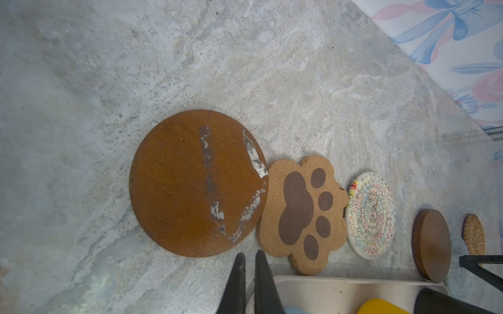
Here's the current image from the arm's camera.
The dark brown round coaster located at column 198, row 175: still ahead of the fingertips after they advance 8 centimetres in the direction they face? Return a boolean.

False

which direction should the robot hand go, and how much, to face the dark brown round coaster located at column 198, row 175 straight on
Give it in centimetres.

3.6 left and 1.9 up

